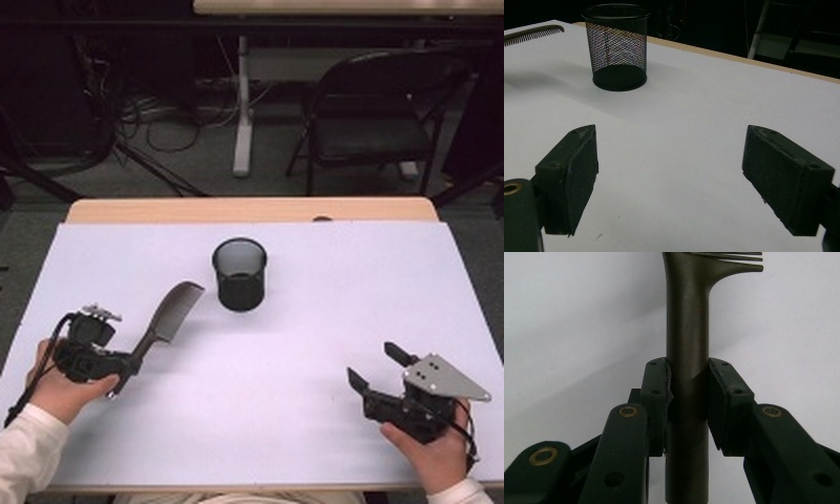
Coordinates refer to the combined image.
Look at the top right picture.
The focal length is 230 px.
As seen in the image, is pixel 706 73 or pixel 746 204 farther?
pixel 706 73

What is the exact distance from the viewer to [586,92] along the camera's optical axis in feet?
1.022

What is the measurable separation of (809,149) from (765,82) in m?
0.152

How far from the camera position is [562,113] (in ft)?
0.870

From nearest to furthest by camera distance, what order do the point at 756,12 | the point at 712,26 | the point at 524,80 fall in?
the point at 524,80 → the point at 756,12 → the point at 712,26

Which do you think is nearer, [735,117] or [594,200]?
[594,200]

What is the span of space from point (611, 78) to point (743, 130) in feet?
0.598

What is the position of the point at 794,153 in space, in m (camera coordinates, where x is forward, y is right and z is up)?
(0.079, 0.040, -0.009)

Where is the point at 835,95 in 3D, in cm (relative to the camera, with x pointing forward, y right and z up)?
(35.3, 23.6, 4.5)

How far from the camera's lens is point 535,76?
0.337 meters

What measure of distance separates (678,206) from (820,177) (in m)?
0.128

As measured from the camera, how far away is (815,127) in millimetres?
284

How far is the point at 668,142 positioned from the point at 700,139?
3.6 cm

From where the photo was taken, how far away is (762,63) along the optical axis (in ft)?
1.623

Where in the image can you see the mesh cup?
[616, 46]

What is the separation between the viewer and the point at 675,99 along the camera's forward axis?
0.312m

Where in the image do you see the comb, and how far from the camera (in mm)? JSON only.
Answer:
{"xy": [507, 41], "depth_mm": 282}

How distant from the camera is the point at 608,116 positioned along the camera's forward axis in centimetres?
26.8

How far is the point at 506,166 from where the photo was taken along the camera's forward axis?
195 mm
